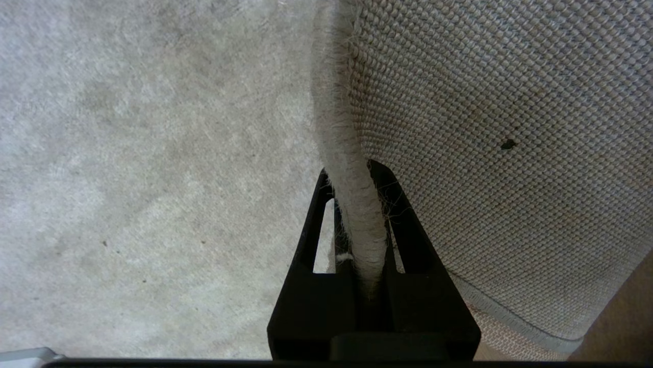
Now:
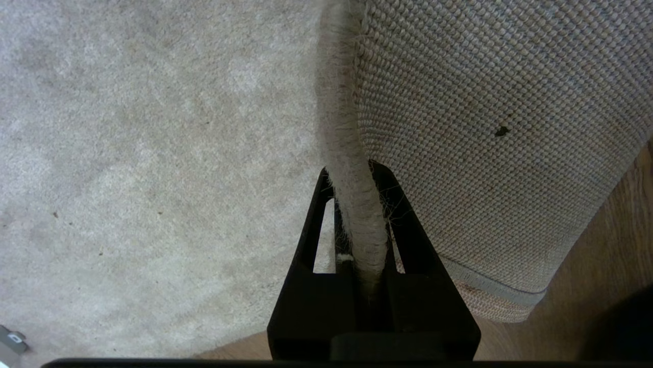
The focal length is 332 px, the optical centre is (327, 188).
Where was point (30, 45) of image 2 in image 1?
[93, 87]
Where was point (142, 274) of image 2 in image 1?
[183, 301]
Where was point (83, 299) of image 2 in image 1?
[125, 324]
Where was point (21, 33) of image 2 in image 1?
[86, 77]
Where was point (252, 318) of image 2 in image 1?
hidden
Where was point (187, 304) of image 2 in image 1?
[225, 332]
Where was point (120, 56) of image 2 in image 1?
[173, 95]
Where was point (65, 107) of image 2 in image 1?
[120, 142]
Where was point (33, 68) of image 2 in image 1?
[94, 108]
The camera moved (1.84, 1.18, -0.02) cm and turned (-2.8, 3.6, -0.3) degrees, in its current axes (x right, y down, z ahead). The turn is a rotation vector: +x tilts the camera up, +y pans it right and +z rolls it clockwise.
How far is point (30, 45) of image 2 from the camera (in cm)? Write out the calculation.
Match in image 1: (93, 87)
Lens distortion: small
Corrected for the turn = (93, 87) rotated by (2.8, -3.6, 0.3) degrees = (57, 62)
Parallax in x = 57 - 30 = 27 px
Pixels from centre = 57 - 327 = -270 px
Depth = (focal length · move right - pixels from centre · move ahead) / parallax = (332 · 1.84 - (-270) · (-0.02)) / 27 = (610.88 - 5.4) / 27 = 605.48 / 27 = 22.4 cm
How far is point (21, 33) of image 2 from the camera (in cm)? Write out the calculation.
Match in image 1: (86, 77)
Lens distortion: small
Corrected for the turn = (86, 77) rotated by (2.8, -3.6, 0.3) degrees = (48, 51)
Parallax in x = 48 - 21 = 27 px
Pixels from centre = 48 - 327 = -279 px
Depth = (focal length · move right - pixels from centre · move ahead) / parallax = (332 · 1.84 - (-279) · (-0.02)) / 27 = (610.88 - 5.58) / 27 = 605.3 / 27 = 22.4 cm
